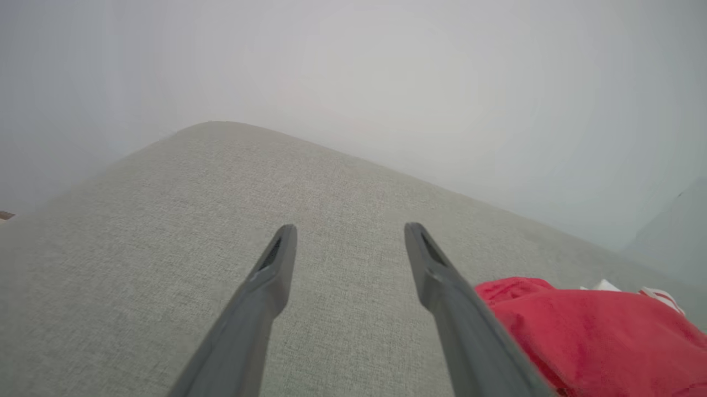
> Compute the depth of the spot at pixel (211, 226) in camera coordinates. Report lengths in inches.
roughly 9.2 in
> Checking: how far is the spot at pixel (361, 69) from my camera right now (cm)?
roughly 52.0 cm
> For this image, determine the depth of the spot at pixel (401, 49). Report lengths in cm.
roughly 49.9 cm
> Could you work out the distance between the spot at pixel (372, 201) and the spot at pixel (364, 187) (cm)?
roughly 2.7 cm
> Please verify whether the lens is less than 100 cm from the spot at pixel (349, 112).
yes
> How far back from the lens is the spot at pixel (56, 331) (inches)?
roughly 6.0 in
